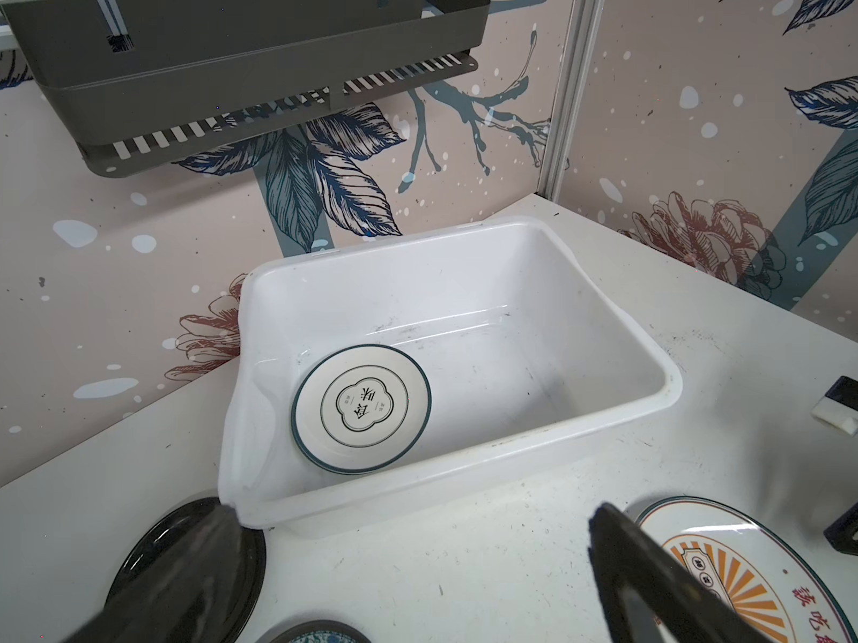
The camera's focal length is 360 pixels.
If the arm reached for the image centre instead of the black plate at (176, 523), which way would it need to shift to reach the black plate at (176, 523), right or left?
left
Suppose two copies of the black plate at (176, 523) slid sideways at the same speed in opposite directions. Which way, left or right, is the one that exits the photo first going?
left
